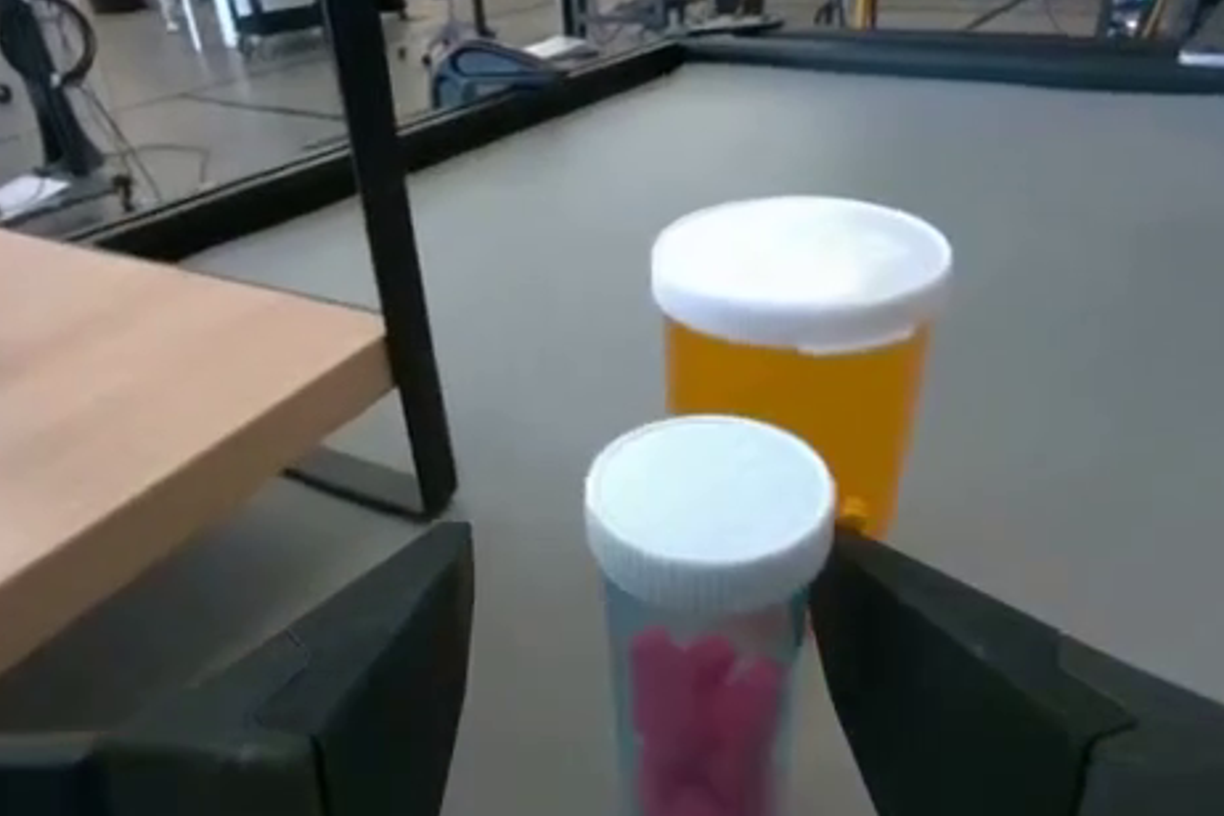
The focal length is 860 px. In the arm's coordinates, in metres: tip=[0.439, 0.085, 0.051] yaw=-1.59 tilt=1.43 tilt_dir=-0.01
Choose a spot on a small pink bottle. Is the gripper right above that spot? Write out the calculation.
Small pink bottle: at (706, 655)
Where the gripper would land: (645, 561)
Error right in the image ≈ 0.005 m
Error up in the image ≈ -0.020 m
Image right, in the arm's axes = (cos(yaw), sin(yaw)) = (cos(-1.59), sin(-1.59)) = (-0.019, -1.000)
Image up, in the arm's axes = (-sin(yaw), cos(yaw)) = (1.000, -0.019)
Move = error right · image right + error up · image up = 0.005 · (-0.019, -1.000) + (-0.020) · (1.000, -0.019) = (-0.020, -0.005) m
Target = tip + move = (0.439, 0.085) + (-0.020, -0.005) = (0.419, 0.080) m
Distance to move = √((-0.020)² + (-0.005)²) = 0.021 m
Lined up (within 0.02 m)? 0.021 ≥ 0.02, so no
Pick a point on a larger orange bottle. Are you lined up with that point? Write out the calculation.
Larger orange bottle: at (798, 361)
Where the gripper would land: (645, 561)
Error right in the image ≈ 0.024 m
Error up in the image ≈ 0.023 m
Image right, in the arm's axes = (cos(yaw), sin(yaw)) = (cos(-1.59), sin(-1.59)) = (-0.019, -1.000)
Image up, in the arm's axes = (-sin(yaw), cos(yaw)) = (1.000, -0.019)
Move = error right · image right + error up · image up = 0.024 · (-0.019, -1.000) + 0.023 · (1.000, -0.019) = (0.023, -0.024) m
Target = tip + move = (0.439, 0.085) + (0.023, -0.024) = (0.462, 0.061) m
Distance to move = √(0.023² + (-0.024)²) = 0.033 m
Lined up (within 0.02 m)? 0.033 ≥ 0.02, so no
